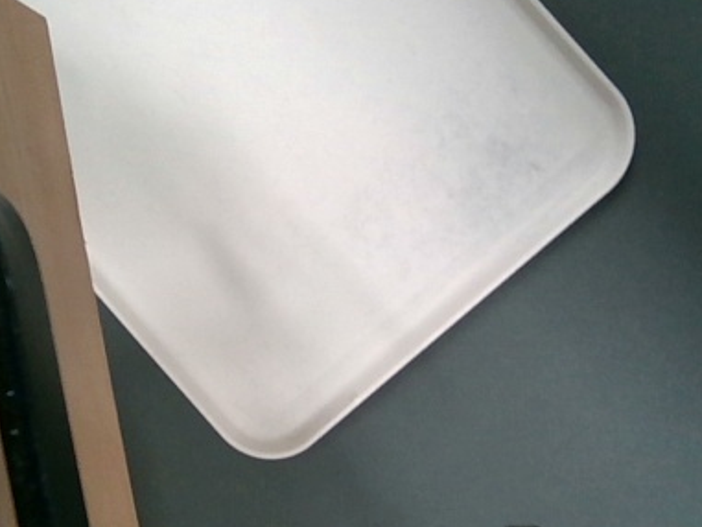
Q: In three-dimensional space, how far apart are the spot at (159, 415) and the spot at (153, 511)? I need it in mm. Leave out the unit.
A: 57
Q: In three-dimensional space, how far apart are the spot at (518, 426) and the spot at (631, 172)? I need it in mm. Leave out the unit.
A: 144
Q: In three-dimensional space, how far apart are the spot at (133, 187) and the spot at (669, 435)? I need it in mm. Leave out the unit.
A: 315
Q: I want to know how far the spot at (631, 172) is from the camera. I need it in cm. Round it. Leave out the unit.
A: 36
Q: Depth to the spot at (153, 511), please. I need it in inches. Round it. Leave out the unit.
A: 16
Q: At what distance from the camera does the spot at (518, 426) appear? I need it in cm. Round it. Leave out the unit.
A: 38
